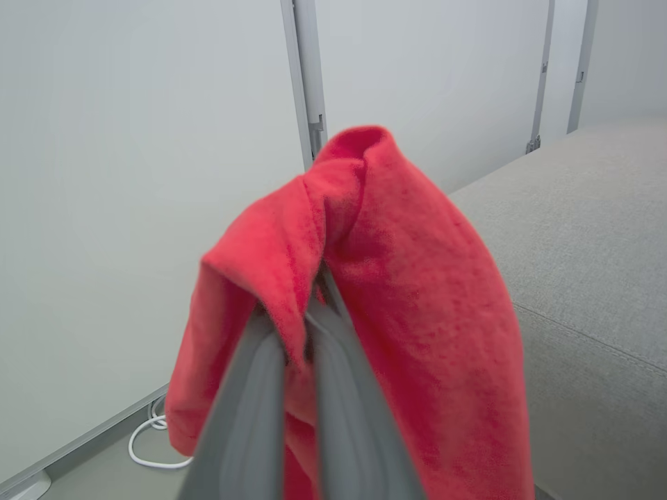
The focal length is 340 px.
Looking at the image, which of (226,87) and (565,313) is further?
(226,87)

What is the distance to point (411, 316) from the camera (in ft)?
0.325

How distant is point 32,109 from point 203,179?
25.5 cm

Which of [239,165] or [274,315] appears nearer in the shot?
[274,315]

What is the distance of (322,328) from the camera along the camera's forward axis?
0.256 feet

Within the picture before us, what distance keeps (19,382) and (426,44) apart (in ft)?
3.562

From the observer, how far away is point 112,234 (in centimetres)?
51.4

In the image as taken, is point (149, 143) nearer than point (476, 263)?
No

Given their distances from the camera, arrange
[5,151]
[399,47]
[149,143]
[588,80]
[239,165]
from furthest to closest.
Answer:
[588,80] → [399,47] → [239,165] → [149,143] → [5,151]

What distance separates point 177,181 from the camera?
1.828ft

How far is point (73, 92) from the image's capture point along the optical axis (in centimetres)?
42.4

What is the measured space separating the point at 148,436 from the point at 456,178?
1.102m

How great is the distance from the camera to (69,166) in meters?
0.448

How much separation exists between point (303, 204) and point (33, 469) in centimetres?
79.2

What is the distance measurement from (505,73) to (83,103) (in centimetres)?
120.2

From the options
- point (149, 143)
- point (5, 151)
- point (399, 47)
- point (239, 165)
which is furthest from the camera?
point (399, 47)

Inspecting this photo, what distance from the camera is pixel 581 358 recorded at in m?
0.344

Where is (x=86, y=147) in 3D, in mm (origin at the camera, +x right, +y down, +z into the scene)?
(-355, -148, 454)

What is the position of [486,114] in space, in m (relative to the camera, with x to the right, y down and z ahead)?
(0.499, -0.447, 1.135)

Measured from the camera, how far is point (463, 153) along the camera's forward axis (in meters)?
1.127

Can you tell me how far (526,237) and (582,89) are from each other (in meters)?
0.968

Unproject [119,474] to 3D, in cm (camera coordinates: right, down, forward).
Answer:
(-38.8, 41.1, 58.7)

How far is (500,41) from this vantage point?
1051 millimetres
